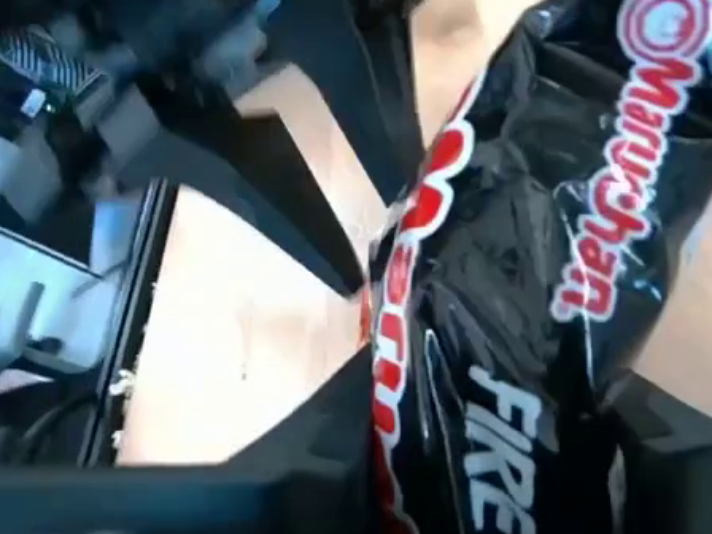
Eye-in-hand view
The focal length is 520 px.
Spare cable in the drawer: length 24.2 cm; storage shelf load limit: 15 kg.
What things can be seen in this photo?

Noodle packet, gripper fingers, light tabletop, blurry equipment

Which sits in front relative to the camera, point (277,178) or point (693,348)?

Looking at point (277,178) and point (693,348), the camera sits closer to point (693,348).

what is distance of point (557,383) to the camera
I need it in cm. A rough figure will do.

By my estimate, point (557,383) is 6 cm from the camera.

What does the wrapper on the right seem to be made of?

It seems to be made of thin, glossy plastic film.

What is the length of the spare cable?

The spare cable is 24.2 cm long.

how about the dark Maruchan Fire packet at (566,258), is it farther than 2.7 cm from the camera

yes

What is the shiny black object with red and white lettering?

A Maruchan Fire packet

